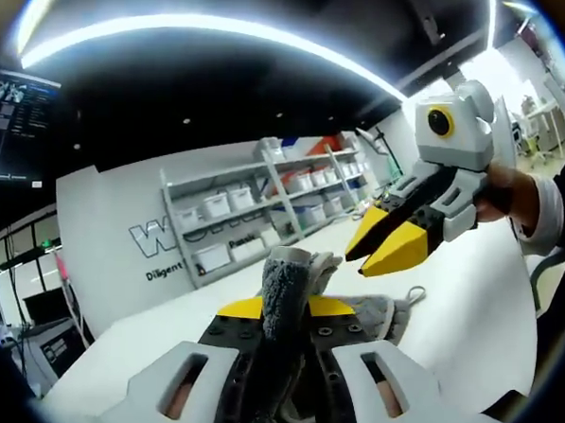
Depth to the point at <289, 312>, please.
The depth is 0.074 m.
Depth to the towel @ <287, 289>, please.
The depth is 0.074 m.
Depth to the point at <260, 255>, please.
The depth is 2.621 m.
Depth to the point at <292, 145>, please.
The depth is 4.500 m.
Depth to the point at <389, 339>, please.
The depth is 0.147 m.
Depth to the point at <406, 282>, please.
The depth is 0.245 m.
